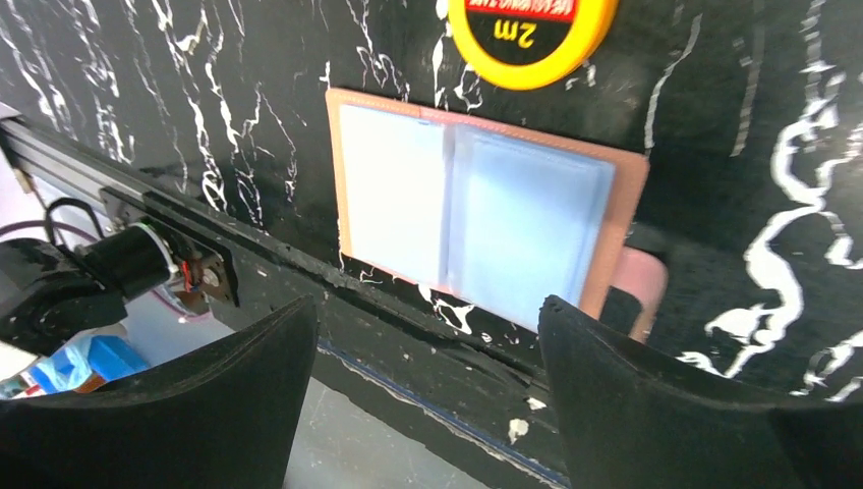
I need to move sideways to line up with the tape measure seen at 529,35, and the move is 4 cm to the right.
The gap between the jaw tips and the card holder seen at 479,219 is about 8 cm.
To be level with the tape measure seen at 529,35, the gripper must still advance 7 cm.
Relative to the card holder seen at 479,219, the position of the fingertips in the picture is lower.
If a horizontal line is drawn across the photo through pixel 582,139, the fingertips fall below it.
